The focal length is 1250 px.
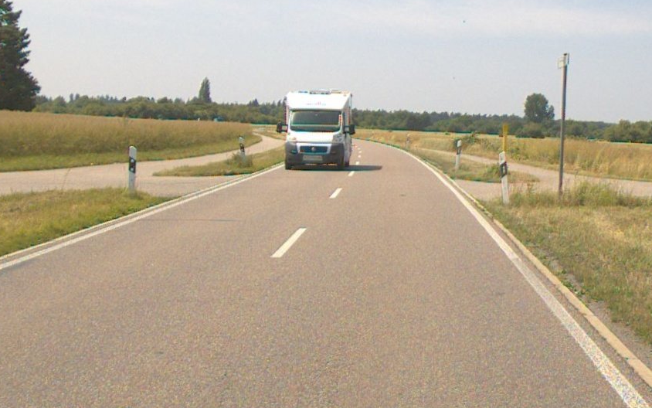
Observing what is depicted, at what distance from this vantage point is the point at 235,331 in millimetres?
9435

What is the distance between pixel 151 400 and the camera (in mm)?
7135

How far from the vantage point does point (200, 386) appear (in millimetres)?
7560

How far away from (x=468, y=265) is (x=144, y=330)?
17.7ft

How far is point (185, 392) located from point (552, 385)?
217cm

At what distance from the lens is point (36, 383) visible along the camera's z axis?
7.64m

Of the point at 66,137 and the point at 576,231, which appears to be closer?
the point at 576,231

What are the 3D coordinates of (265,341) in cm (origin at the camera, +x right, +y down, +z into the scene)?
(-42, 94, 907)

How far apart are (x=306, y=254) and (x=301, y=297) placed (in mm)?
3655

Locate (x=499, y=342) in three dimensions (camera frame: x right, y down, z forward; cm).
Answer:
(125, 95, 895)

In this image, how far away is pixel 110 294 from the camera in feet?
37.6

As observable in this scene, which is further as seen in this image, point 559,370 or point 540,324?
point 540,324

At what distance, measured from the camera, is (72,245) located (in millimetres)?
16175

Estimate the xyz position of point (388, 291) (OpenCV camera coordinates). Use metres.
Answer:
(0.59, 0.78, 11.71)

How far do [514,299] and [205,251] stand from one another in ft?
16.9

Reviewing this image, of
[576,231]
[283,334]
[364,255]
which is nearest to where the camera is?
[283,334]

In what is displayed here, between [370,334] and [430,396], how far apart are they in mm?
2212

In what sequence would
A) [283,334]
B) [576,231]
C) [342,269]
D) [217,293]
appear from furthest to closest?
[576,231], [342,269], [217,293], [283,334]

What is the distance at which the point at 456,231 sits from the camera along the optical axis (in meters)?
18.3

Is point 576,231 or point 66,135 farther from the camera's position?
point 66,135

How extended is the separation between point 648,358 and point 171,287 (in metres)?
5.07

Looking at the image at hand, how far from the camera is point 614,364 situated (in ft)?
26.6

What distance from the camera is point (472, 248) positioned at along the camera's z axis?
15741 mm
